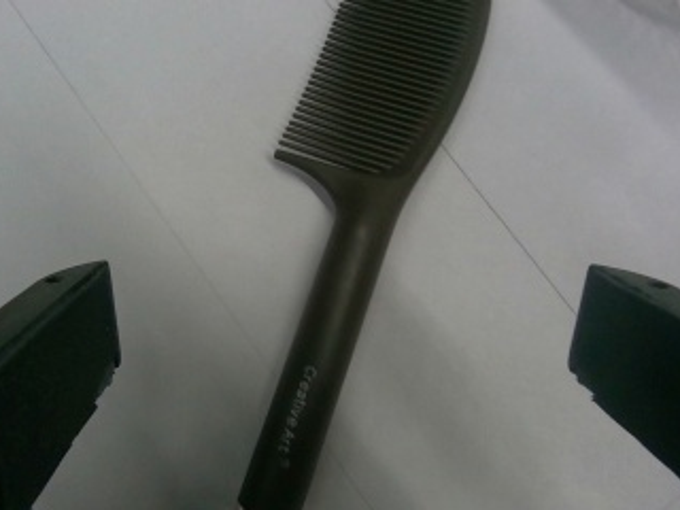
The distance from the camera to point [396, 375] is 15.3 centimeters.
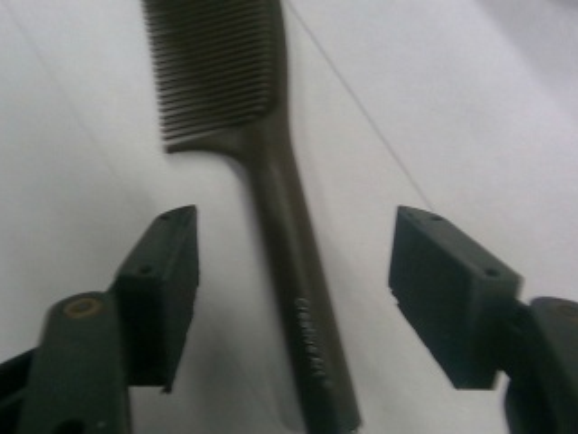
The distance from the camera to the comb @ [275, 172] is 14.2 centimeters.
